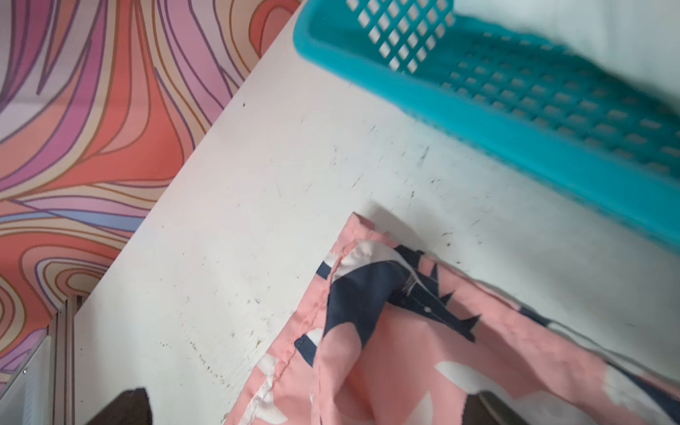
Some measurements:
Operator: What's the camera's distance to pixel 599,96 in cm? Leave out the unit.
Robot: 20.2
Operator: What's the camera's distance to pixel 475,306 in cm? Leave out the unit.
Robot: 19.4
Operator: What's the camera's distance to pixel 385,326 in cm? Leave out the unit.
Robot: 18.7
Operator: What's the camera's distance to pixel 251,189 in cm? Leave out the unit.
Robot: 35.1
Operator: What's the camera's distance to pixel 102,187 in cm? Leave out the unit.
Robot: 45.1
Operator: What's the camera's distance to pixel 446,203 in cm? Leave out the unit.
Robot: 22.9
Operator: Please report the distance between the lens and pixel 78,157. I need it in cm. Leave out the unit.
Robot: 41.8
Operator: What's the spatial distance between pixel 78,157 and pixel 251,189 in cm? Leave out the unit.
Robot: 27.0
